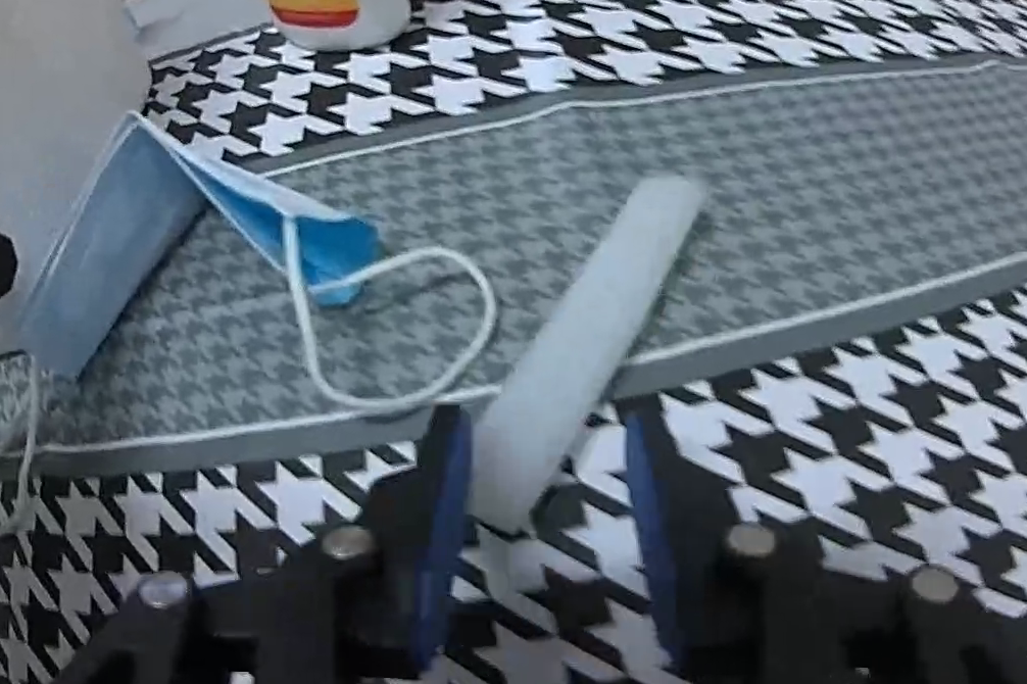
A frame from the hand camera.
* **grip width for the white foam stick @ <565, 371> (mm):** 21
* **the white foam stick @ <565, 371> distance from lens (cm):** 14.3
